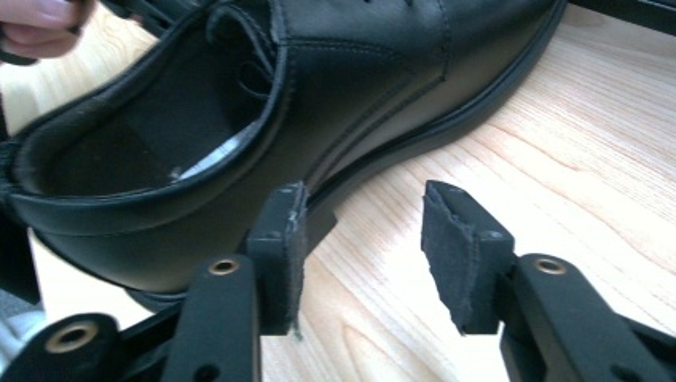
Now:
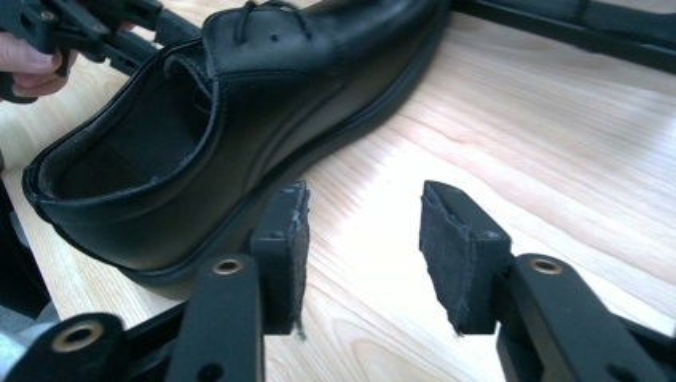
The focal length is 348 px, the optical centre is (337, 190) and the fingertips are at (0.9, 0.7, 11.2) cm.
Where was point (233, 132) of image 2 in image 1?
[296, 125]
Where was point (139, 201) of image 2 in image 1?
[154, 209]
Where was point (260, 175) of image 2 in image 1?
[318, 186]
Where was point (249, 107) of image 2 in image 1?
[323, 91]
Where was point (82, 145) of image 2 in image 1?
[88, 119]
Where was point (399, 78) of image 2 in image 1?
[499, 78]
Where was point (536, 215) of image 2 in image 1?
out of view
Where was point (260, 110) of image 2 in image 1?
[336, 98]
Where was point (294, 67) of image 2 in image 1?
[387, 43]
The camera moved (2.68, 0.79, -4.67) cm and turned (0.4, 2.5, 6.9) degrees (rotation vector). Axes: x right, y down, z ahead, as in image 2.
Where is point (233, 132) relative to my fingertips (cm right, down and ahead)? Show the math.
In image 1: (296, 125)
Lens distortion: small
Corrected for the turn = (296, 125) rotated by (-0.4, -2.5, -6.9) degrees = (273, 133)
Disparity in x = 273 − 233 = 40 px
Pixels from centre = 273 − 337 = -64 px
Depth = (focal length × move right − pixels from centre × move ahead) ÷ disparity = (348 × 2.68 − (-64) × (-4.67)) ÷ 40 = (932.64 − 298.88) ÷ 40 = 633.76 ÷ 40 = 15.8 cm
Right of the camera = (x − centre x) × depth ÷ focal length = (233 − 337) × 15.8 ÷ 348 = -4.7 cm
Down from the camera = (y − centre y) × depth ÷ focal length = (132 − 190) × 15.8 ÷ 348 = -2.6 cm
Offset = (right, down, depth) − fingertips = (-4.7, -2.6, 15.8) − (0.9, 0.7, 11.2) = (-5.6, -3.3, 4.6) cm
Between the fingers? no
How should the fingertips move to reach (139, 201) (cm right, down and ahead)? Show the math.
In image 1: (154, 209)
Lens distortion: small
Corrected for the turn = (154, 209) rotated by (-0.4, -2.5, -6.9) degrees = (138, 235)
Disparity in y = 235 − 201 = 34 px
Pixels from centre = 235 − 190 = 45 px
Depth = (focal length × move down − pixels from centre × move ahead) ÷ disparity = (348 × 0.79 − 45 × (-4.67)) ÷ 34 = (274.92 − (-210.15)) ÷ 34 = 485.07 ÷ 34 = 14.3 cm
Right of the camera = (x − centre x) × depth ÷ focal length = (139 − 337) × 14.3 ÷ 348 = -8.1 cm
Down from the camera = (y − centre y) × depth ÷ focal length = (201 − 190) × 14.3 ÷ 348 = 0.5 cm
Offset = (right, down, depth) − fingertips = (-8.1, 0.5, 14.3) − (0.9, 0.7, 11.2) = (-9.0, -0.2, 3.1) cm
Between the fingers? no
